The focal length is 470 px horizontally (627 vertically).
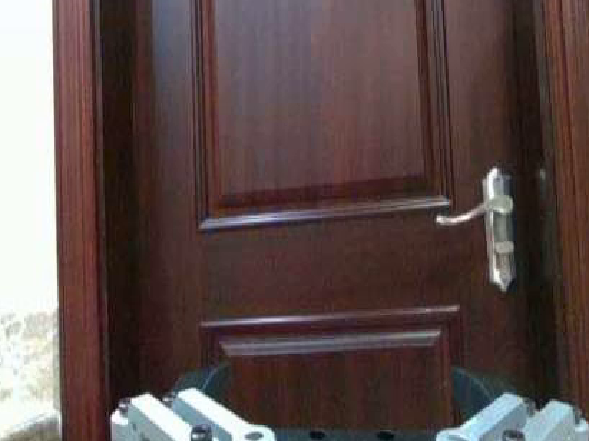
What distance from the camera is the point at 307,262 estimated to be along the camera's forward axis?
2.633 feet

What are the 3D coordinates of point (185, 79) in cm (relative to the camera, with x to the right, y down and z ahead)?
(-19.5, -19.4, 86.3)

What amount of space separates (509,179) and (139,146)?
2.119ft

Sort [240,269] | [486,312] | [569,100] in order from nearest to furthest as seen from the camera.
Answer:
[569,100] → [486,312] → [240,269]

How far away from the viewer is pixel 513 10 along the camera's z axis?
29.16 inches

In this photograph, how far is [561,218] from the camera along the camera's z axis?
24.66 inches

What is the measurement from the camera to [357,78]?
0.80 metres

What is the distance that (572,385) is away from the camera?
61.5 centimetres

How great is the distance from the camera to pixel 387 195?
2.558ft

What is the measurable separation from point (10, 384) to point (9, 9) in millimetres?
475

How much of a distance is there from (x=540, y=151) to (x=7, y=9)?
0.89 meters

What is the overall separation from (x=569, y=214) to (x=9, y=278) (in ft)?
2.84

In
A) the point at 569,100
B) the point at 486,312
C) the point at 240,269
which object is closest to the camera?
the point at 569,100

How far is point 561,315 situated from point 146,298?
0.68 meters

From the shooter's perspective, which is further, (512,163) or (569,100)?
(512,163)

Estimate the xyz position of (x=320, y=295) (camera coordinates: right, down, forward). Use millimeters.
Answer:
(46, 94, 795)

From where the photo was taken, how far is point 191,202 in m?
0.85

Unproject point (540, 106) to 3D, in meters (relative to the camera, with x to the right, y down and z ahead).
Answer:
(0.362, -0.126, 0.665)

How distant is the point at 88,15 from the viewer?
2.587 ft

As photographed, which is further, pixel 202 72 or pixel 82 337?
pixel 202 72

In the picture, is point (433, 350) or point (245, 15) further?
point (245, 15)

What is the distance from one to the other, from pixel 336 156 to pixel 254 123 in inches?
6.02

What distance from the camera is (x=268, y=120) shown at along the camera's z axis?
82.9 cm
